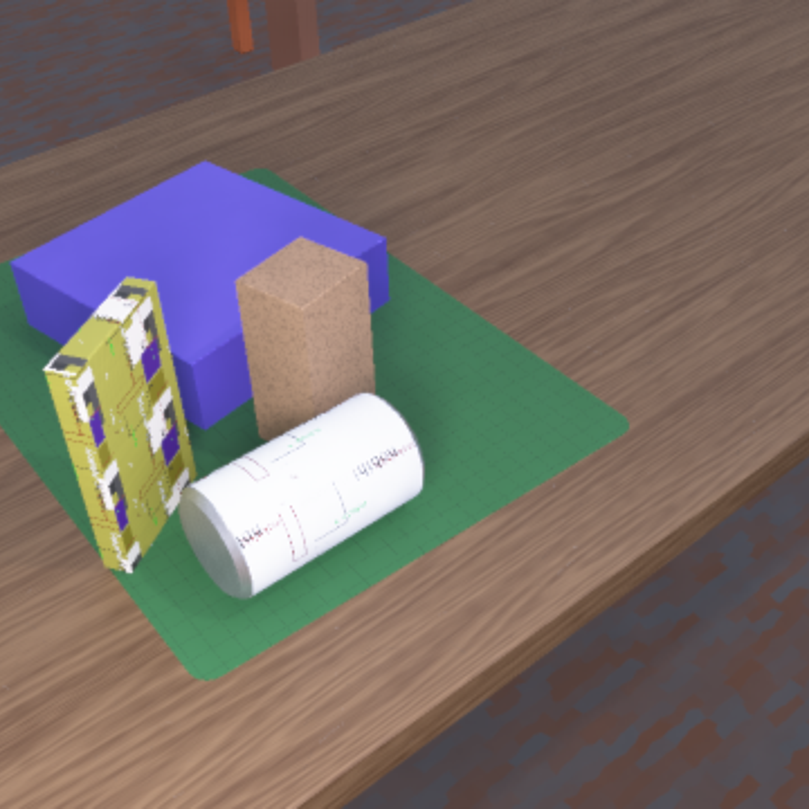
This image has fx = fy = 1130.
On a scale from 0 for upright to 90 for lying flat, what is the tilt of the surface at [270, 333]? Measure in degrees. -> 0
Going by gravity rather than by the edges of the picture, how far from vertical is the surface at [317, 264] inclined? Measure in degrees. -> 90
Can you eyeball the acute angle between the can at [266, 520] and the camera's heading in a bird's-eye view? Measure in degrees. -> 52
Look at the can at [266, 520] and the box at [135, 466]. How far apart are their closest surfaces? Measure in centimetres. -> 2.4
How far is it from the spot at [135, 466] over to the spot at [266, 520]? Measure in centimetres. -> 8.4
